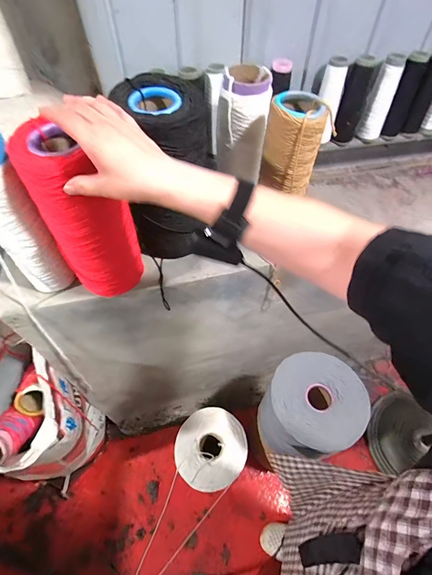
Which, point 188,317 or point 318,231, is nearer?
point 318,231

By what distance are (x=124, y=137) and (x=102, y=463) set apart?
1.261 metres

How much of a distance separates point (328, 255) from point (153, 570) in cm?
121.5

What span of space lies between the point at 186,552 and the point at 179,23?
1434 millimetres

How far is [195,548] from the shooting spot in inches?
42.07

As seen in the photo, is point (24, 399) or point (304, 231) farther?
point (24, 399)

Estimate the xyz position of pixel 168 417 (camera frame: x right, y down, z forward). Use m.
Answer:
(-0.192, 0.520, 1.275)

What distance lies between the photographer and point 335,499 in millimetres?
573

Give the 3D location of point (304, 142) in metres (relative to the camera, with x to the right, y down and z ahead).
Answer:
(0.131, -0.215, 0.464)

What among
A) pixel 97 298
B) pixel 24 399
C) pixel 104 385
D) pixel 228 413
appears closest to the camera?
pixel 97 298

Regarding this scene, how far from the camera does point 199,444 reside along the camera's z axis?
984 millimetres

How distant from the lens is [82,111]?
0.325 meters

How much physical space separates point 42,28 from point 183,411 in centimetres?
125.4

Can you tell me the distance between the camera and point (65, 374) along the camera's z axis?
83.8 cm

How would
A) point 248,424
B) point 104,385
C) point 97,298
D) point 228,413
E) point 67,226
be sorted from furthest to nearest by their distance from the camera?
point 248,424 > point 228,413 > point 104,385 > point 97,298 > point 67,226

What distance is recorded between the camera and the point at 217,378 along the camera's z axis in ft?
3.671

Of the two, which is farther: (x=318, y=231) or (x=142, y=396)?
(x=142, y=396)

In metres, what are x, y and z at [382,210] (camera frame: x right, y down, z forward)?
(0.404, -0.188, 0.761)

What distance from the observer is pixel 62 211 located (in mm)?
416

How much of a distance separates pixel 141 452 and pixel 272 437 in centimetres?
62.4

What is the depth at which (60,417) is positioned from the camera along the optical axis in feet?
2.338

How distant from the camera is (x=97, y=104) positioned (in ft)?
1.103

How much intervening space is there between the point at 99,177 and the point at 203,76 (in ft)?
1.280
